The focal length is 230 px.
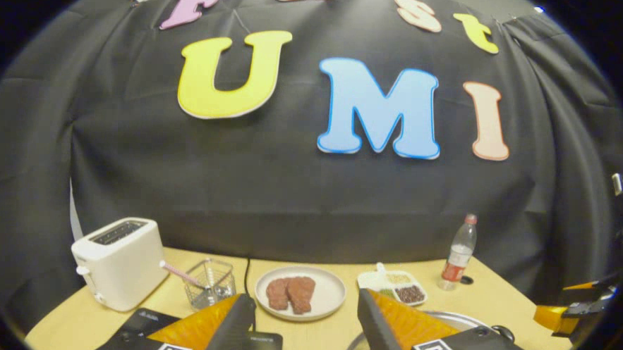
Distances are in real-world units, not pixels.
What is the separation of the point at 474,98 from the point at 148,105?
41.93 inches

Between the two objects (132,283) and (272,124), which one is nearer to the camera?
(132,283)

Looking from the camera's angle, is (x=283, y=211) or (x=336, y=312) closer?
(x=336, y=312)

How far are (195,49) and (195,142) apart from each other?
364 mm

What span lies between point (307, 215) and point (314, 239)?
0.273ft

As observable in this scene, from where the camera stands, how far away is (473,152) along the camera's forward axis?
0.606 m

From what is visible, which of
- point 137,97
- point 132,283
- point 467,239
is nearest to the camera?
point 132,283

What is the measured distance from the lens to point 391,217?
0.605m

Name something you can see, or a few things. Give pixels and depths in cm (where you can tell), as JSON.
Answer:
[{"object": "white toaster", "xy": [118, 271], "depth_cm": 27.8}, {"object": "pale round plate", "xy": [298, 292], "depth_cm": 44.0}, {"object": "small wire basket", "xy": [210, 283]}]

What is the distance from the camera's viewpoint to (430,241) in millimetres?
616

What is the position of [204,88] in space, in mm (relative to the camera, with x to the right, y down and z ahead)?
(-297, -289, 548)

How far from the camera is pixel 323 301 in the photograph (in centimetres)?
42.8

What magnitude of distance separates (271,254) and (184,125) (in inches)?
19.33

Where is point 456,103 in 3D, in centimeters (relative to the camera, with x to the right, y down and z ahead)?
(47.2, -27.7, 59.6)

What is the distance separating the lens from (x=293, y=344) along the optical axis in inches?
11.31

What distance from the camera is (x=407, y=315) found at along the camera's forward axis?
0.094 metres

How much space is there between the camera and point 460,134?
23.67 inches

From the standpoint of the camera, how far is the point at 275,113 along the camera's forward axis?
56.7 centimetres
